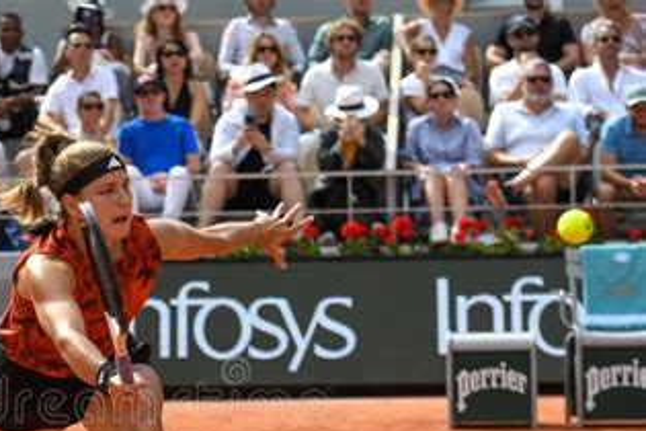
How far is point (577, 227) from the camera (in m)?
14.74
